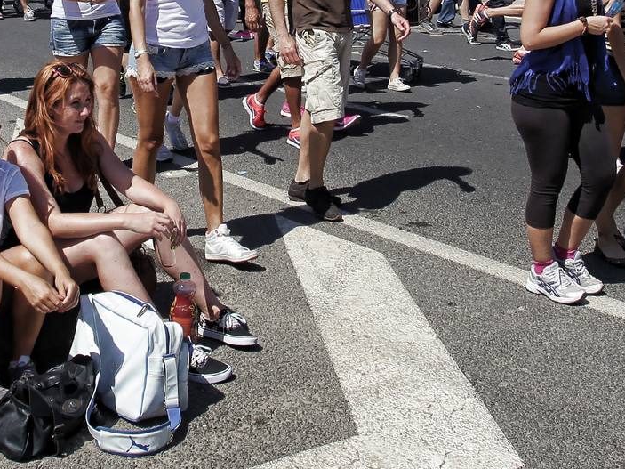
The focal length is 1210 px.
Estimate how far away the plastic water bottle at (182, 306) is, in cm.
451.2
